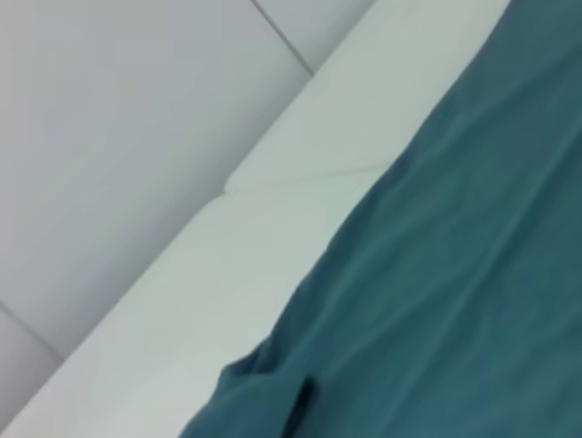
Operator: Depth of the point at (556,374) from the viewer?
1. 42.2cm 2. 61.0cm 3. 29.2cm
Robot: 1
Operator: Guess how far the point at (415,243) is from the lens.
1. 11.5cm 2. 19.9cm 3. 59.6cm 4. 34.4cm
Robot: 3
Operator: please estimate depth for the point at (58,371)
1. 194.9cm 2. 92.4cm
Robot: 2
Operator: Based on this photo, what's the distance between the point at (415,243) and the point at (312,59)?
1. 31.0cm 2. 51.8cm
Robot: 2
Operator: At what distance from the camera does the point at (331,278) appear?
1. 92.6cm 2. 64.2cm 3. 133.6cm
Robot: 2
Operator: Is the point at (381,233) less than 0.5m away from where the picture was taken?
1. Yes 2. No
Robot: 2
